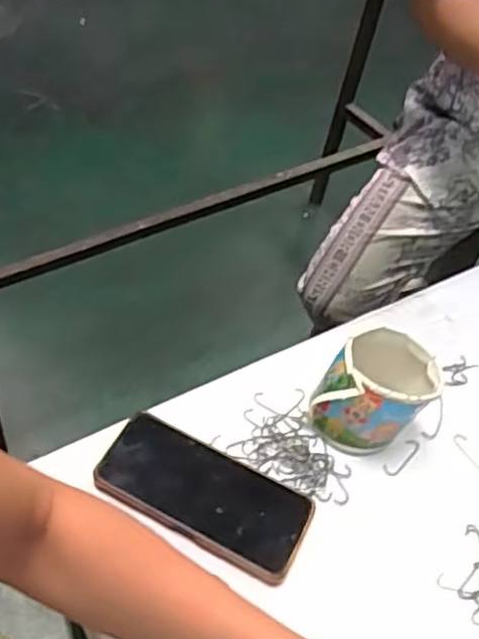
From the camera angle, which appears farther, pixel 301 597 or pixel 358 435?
pixel 358 435

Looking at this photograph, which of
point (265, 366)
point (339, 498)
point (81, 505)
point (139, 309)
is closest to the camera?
point (81, 505)

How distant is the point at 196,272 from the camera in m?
1.832

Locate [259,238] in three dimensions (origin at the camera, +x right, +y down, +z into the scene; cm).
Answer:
(4.8, -22.3, 189.2)

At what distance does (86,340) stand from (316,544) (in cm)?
129.6

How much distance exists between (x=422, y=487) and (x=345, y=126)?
1.601m

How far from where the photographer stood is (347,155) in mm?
1774

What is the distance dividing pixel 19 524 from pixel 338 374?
0.979 feet

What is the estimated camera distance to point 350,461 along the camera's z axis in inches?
22.63

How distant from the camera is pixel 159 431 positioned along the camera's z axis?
21.77 inches

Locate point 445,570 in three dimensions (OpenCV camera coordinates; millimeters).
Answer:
(157, 195, 518)

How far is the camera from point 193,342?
5.779 ft

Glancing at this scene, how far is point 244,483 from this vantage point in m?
0.532

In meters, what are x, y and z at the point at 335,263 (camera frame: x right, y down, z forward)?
(0.155, -0.091, 1.130)

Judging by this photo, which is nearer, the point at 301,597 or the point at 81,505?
the point at 81,505

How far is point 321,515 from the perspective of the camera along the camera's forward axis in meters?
0.533

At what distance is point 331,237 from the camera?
1.145 m

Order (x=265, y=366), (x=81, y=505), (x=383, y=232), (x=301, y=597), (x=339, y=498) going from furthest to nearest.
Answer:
(x=383, y=232) → (x=265, y=366) → (x=339, y=498) → (x=301, y=597) → (x=81, y=505)

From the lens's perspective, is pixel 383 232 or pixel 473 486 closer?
pixel 473 486

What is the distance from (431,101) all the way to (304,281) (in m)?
0.345

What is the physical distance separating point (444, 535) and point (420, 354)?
0.150m

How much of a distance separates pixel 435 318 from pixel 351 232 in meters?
0.435

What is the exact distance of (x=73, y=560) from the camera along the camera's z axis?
0.362m
